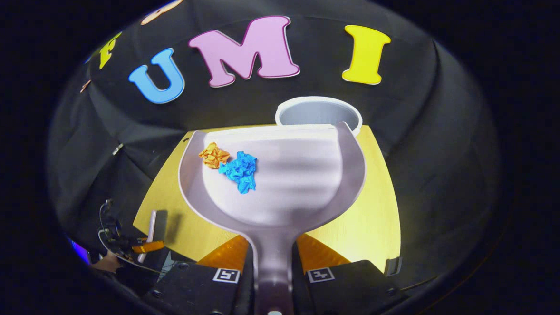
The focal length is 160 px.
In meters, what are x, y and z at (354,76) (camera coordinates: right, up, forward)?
(0.277, 0.339, 0.436)

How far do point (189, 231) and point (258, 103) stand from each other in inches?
26.16

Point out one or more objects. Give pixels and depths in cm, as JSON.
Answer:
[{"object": "blue paper wad", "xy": [240, 171], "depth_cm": 17.2}, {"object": "orange paper wad", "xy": [214, 155], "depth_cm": 18.3}, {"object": "white garbage bin", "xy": [318, 114], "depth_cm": 47.0}, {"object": "white dustpan", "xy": [294, 180], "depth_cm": 16.9}, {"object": "desktop", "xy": [375, 214], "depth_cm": 40.3}]

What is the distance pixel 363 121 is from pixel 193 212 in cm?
87.8

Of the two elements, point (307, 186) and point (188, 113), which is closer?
point (307, 186)

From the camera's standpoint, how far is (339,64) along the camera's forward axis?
41.2 centimetres

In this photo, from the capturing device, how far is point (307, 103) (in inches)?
17.52

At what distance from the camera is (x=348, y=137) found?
168 mm

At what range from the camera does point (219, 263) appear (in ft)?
0.234

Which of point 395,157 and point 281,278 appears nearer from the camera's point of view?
point 281,278

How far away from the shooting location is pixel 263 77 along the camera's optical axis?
1.672ft

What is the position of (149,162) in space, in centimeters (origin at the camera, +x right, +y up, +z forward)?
(-101.1, -2.6, 86.1)

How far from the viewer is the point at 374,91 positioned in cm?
46.8

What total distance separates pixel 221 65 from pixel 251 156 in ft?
1.694

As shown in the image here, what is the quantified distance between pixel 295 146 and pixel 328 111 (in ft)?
1.059

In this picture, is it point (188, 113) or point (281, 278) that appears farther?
point (188, 113)

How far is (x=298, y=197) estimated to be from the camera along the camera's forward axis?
0.518ft

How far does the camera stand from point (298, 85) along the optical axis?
1.743ft
